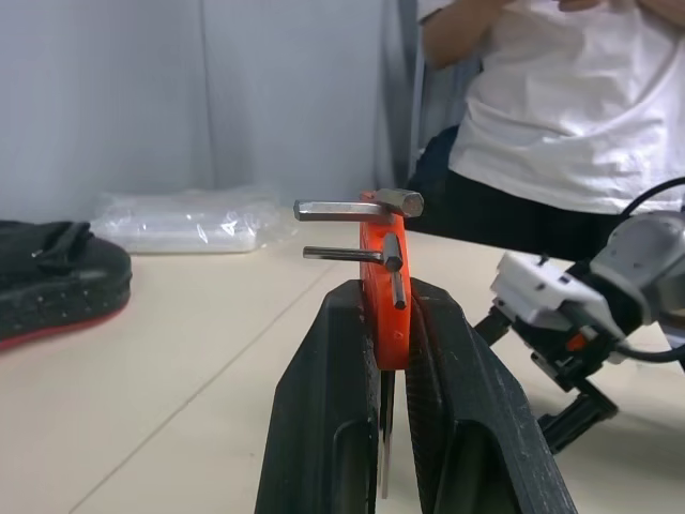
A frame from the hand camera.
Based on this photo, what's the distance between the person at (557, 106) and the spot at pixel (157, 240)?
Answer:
0.637 m.
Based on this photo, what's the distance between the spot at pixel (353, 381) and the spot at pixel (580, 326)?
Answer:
0.208 m.
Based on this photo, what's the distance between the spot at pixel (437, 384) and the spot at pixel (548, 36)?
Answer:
0.761 m.
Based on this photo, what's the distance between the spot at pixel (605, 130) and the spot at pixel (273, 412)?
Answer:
0.762 m.
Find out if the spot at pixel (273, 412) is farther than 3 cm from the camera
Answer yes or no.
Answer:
Yes.
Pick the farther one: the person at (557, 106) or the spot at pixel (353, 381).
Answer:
The person at (557, 106).
